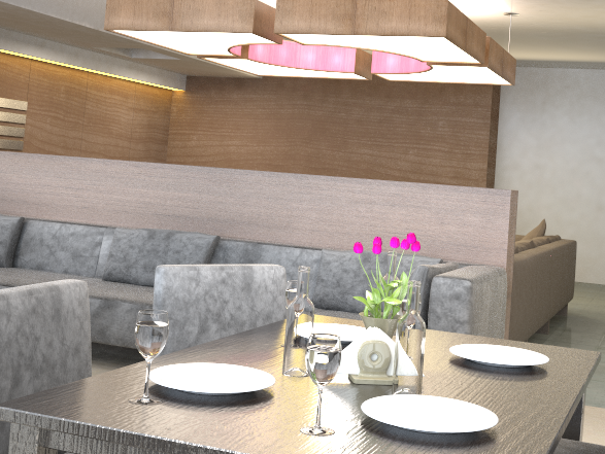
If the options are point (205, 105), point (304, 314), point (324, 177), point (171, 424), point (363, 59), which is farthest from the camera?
point (205, 105)

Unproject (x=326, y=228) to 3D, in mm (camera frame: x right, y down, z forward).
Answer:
(129, 3, 4943)

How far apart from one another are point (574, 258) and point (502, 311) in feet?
10.8

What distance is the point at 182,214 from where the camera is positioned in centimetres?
528

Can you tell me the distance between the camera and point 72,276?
17.1 feet

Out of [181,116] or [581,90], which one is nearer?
[581,90]

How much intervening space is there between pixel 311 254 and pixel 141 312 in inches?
132

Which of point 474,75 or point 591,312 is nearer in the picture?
point 474,75

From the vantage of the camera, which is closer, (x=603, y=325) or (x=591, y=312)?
(x=603, y=325)

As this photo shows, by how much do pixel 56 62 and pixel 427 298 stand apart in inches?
272

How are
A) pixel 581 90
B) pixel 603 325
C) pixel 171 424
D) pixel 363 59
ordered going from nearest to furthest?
pixel 171 424, pixel 603 325, pixel 363 59, pixel 581 90

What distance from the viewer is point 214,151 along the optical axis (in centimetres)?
1182

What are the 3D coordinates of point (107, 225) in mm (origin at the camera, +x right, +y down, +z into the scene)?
(-1114, -13, 5358)

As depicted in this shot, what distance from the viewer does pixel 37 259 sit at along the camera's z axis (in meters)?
5.43

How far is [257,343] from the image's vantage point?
2.03 meters

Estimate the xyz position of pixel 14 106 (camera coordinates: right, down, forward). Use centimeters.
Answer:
(-289, -122, 933)

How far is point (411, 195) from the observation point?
15.6 feet

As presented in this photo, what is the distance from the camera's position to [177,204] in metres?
5.29

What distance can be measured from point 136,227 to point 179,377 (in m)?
3.83

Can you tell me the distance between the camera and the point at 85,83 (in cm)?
1034

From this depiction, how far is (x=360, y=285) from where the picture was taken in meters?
4.54

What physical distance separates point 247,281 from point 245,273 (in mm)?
22

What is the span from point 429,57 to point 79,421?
5.34 m
